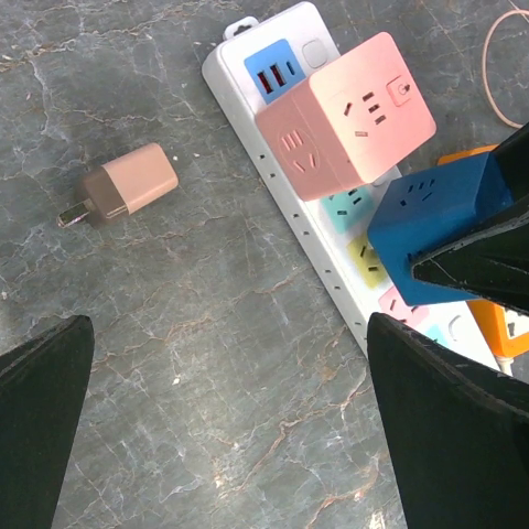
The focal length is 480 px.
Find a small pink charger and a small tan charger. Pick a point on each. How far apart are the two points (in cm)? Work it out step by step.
Small pink charger: pixel (342, 127), depth ≈ 22.5 cm
Small tan charger: pixel (135, 179), depth ≈ 23.3 cm
Gap in the image plane ≈ 10.2 cm
Depth gap = 23.3 - 22.5 = 0.8 cm
Straight-line distance = √(gap in the image plane² + depth gap²) = √(10.2² + 0.8²) = 10.2 cm
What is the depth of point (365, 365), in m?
0.338
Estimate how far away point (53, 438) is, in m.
0.116
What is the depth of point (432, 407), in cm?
10.0
